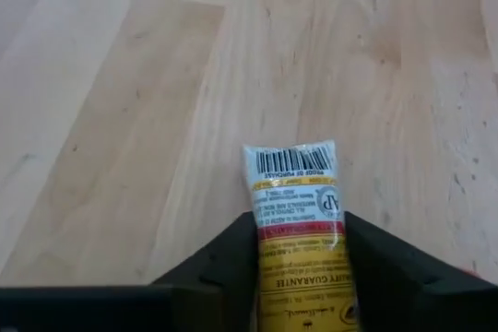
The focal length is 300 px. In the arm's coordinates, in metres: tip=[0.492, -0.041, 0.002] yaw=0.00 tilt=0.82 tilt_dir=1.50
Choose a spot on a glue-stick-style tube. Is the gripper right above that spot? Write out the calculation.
Glue-stick-style tube: at (298, 221)
Going straight down, the gripper lands at: (298, 220)
Error right in the image ≈ -0.003 m
Error up in the image ≈ -0.005 m
Image right, in the arm's axes = (cos(yaw), sin(yaw)) = (cos(0.00), sin(0.00)) = (1.000, 0.000)
Image up, in the arm's axes = (-sin(yaw), cos(yaw)) = (0.000, 1.000)
Move = error right × image right + error up × image up = -0.003 × (1.000, 0.000) + (-0.005) × (0.000, 1.000) = (-0.003, -0.005) m
Goal = tip + move = (0.492, -0.041) + (-0.003, -0.005) = (0.489, -0.046) m
Length of the move = √((-0.003)² + (-0.005)²) = 0.006 m
Lined up (within 0.02 m)? 0.006 < 0.02, so yes
